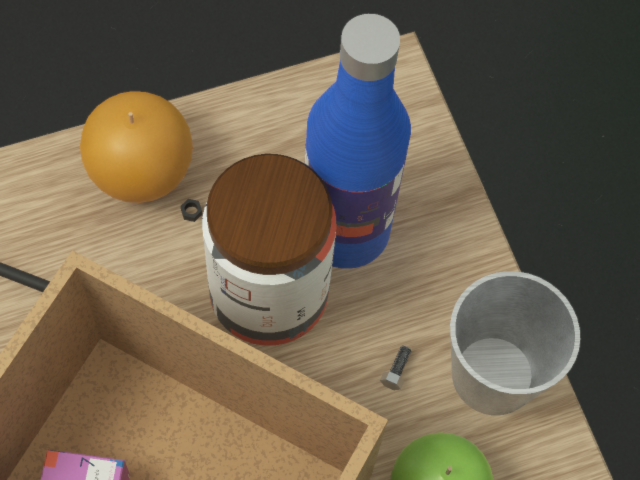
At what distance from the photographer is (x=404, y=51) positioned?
0.94m

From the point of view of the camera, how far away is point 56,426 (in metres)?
0.82

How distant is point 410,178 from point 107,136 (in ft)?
0.68

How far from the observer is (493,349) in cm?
84.7

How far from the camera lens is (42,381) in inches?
30.51

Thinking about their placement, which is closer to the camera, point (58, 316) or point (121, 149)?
point (58, 316)

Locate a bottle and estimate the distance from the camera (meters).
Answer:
(361, 140), 0.727 meters

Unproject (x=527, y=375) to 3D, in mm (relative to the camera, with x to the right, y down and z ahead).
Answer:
(132, 86, 841)

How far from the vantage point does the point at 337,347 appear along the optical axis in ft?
2.78

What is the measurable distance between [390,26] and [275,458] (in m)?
0.29

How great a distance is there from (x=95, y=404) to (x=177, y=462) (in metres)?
0.06

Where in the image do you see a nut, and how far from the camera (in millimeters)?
(191, 204), 882 millimeters

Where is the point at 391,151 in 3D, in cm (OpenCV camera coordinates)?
(4.0, -5.0, 74.1)

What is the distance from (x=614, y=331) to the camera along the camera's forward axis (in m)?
1.74

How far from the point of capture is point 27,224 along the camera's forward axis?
87.5 centimetres

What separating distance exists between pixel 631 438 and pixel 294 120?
93.5cm

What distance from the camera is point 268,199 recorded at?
0.75m

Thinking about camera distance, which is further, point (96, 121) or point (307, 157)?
point (96, 121)

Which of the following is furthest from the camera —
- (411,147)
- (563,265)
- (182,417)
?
(563,265)
